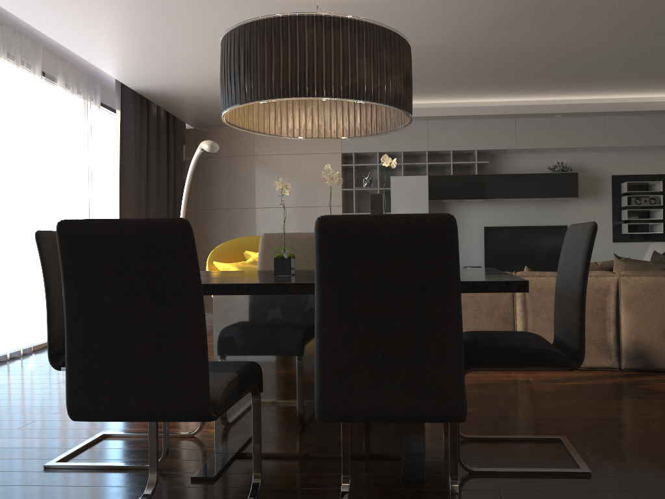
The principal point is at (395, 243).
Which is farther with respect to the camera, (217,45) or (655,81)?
(655,81)

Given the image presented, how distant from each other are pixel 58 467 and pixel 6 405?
4.17 ft

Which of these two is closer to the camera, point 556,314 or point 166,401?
point 166,401

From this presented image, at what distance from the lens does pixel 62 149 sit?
5.32m

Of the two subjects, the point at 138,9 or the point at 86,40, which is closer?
the point at 138,9

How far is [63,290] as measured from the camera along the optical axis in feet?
5.12

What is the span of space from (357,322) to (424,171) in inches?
252

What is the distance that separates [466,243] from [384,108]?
5.65 m

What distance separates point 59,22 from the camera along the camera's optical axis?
4070 mm

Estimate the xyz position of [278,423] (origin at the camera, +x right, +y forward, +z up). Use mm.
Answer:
(-493, 2404, -758)

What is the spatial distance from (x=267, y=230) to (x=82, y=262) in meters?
6.08

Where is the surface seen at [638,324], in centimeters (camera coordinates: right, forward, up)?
(161, 380, -54)

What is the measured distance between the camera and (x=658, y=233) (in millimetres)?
7635

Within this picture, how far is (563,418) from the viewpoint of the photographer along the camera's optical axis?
2878 mm

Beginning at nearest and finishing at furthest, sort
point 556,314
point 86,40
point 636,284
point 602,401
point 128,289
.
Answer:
point 128,289 < point 556,314 < point 602,401 < point 636,284 < point 86,40

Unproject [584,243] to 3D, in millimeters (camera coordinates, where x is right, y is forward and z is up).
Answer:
(727, 2201, 2)

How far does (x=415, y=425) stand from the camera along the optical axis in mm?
2371

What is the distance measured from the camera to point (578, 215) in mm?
7705

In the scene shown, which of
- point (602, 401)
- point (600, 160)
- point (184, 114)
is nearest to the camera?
point (602, 401)

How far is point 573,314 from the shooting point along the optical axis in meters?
2.22

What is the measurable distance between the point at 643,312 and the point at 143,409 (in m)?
3.23

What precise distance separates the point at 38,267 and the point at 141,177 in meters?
1.75

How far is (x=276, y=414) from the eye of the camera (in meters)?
2.40
